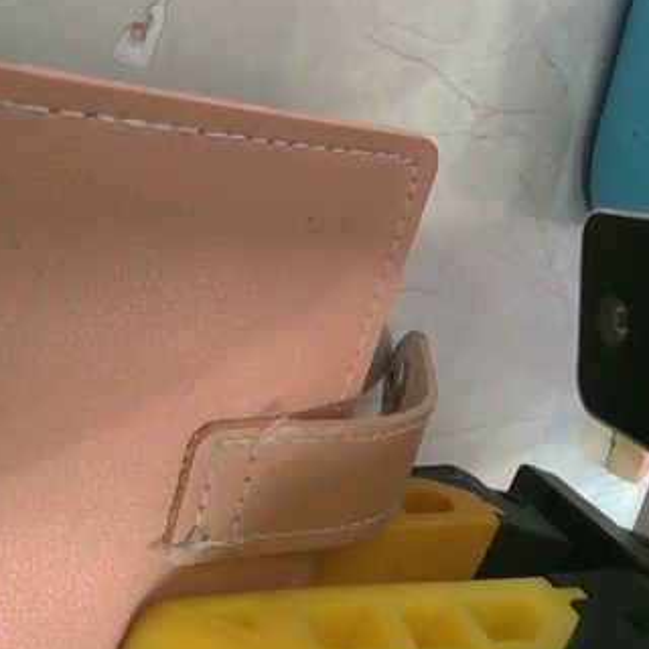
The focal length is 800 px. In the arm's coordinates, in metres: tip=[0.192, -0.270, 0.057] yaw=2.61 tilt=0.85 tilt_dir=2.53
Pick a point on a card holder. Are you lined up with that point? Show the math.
Card holder: pixel (78, 311)
Going straight down, the gripper lands at: (205, 461)
Error right in the image ≈ -0.012 m
Error up in the image ≈ 0.028 m
Image right, in the arm's axes = (cos(yaw), sin(yaw)) = (cos(2.61), sin(2.61)) = (-0.862, 0.507)
Image up, in the arm's axes = (-sin(yaw), cos(yaw)) = (-0.507, -0.862)
Move = error right × image right + error up × image up = -0.012 × (-0.862, 0.507) + 0.028 × (-0.507, -0.862) = (-0.004, -0.030) m
Target = tip + move = (0.192, -0.270) + (-0.004, -0.030) = (0.188, -0.300) m
Length of the move = √((-0.004)² + (-0.030)²) = 0.030 m
Lined up (within 0.02 m)? 0.030 ≥ 0.02, so no
